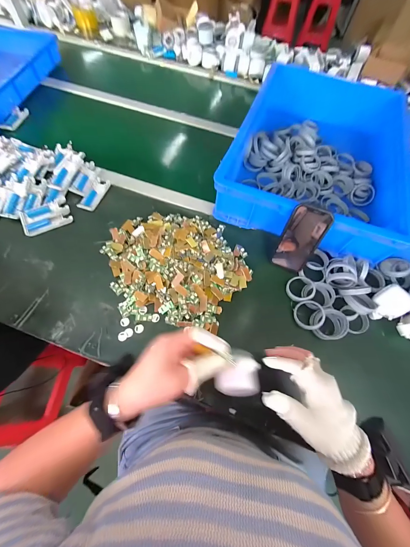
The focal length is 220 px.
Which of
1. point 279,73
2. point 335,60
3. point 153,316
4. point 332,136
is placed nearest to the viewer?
point 153,316

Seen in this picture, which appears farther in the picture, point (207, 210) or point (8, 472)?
point (207, 210)

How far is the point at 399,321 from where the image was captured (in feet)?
1.502

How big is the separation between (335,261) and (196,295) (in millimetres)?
329

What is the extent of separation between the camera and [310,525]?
219mm

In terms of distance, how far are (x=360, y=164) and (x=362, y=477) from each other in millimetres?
811

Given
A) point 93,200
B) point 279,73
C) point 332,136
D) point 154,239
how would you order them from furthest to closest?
point 332,136, point 279,73, point 93,200, point 154,239

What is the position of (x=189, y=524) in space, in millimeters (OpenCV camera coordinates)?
(-14, 220, 196)

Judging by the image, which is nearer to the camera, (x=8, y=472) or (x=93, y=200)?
(x=8, y=472)

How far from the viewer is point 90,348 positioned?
419 millimetres

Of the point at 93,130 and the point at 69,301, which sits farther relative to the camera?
the point at 93,130

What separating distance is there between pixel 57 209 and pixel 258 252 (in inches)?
19.71

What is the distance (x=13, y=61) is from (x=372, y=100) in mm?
1428

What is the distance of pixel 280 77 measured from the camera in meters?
0.740

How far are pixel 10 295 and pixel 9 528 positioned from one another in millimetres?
392

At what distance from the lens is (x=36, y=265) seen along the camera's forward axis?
19.55 inches

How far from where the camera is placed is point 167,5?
110.8 cm

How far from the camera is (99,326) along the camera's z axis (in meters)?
0.444

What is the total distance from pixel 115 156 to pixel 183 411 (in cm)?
101.5

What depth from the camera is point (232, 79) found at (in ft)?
3.160

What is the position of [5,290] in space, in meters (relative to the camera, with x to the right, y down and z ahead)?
(-0.409, 0.035, 0.460)

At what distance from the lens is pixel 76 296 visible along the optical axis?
471 millimetres

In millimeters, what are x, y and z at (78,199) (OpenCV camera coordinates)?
(-329, -192, 585)
